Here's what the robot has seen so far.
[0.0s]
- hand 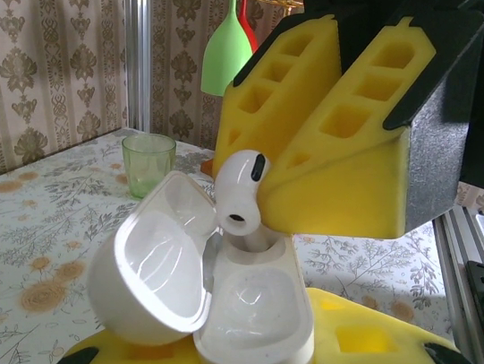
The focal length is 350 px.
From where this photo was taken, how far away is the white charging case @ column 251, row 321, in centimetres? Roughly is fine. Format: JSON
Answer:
{"value_cm": 6}
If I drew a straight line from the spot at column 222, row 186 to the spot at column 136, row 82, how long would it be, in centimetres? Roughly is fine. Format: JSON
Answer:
{"value_cm": 83}
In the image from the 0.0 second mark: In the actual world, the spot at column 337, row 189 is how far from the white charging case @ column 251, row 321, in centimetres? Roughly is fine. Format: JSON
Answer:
{"value_cm": 4}
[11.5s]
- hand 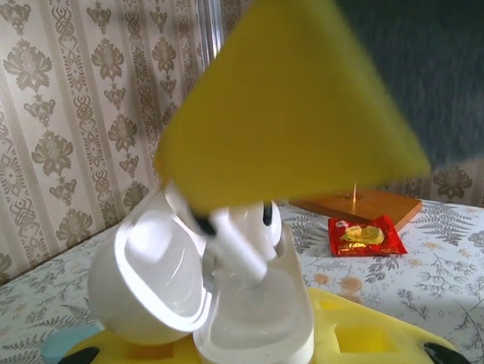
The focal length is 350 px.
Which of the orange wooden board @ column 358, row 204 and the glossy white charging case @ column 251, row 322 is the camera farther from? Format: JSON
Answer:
{"value": "orange wooden board"}
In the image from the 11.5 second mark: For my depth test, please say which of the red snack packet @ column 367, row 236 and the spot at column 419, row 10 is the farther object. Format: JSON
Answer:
{"value": "red snack packet @ column 367, row 236"}
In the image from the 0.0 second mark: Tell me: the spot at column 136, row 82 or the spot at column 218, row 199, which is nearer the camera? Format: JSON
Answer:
{"value": "spot at column 218, row 199"}
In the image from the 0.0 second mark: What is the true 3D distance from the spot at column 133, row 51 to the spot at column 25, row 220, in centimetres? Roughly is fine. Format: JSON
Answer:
{"value_cm": 48}
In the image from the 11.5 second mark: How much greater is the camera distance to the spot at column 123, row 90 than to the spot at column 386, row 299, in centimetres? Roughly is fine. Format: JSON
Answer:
{"value_cm": 26}
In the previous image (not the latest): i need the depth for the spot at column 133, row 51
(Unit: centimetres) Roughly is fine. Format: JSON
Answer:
{"value_cm": 81}
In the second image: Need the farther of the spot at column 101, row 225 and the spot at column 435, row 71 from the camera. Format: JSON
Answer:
{"value": "spot at column 101, row 225"}
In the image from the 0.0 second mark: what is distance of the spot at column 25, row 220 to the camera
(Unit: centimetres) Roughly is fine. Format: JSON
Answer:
{"value_cm": 49}
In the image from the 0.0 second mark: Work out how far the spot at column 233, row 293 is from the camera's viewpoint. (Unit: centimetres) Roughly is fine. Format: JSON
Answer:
{"value_cm": 7}
